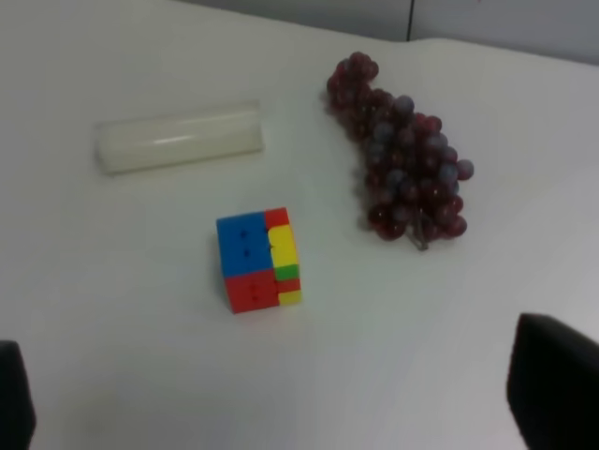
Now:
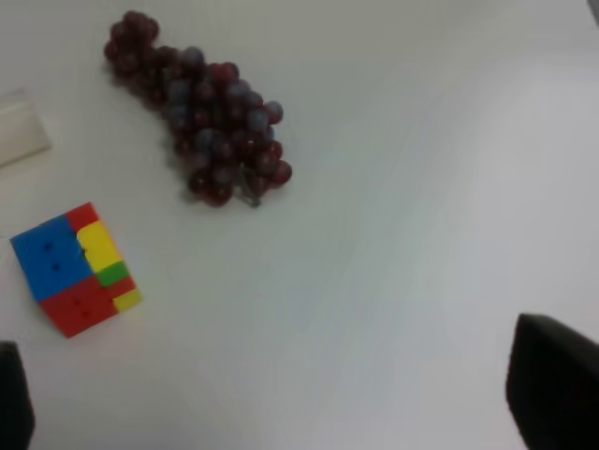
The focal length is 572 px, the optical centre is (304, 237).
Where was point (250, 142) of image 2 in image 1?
[435, 191]
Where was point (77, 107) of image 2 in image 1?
[292, 124]
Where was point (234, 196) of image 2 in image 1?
[405, 235]
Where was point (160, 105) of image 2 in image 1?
[361, 139]
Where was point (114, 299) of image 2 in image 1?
[280, 294]
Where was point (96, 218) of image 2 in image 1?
[287, 222]
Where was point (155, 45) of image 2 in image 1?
[371, 86]
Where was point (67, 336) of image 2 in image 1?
[235, 312]
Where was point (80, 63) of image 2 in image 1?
[304, 88]
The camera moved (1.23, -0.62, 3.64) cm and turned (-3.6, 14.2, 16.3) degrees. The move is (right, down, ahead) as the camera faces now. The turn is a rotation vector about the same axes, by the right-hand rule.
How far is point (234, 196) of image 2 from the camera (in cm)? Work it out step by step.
Match in image 1: (405, 235)
Lens distortion: small
With the camera's turn undone = (405, 235) rotated by (3.6, -14.2, -16.3) degrees = (254, 192)
Shift in x = 254 − 234 = 20 px
Pixels from centre = 254 − 304 = -50 px
Depth = (focal length × move right − pixels from centre × move ahead) ÷ shift = (572 × 1.23 − (-50) × 3.64) ÷ 20 = (703.56 − (-182)) ÷ 20 = 885.56 ÷ 20 = 44.3 cm
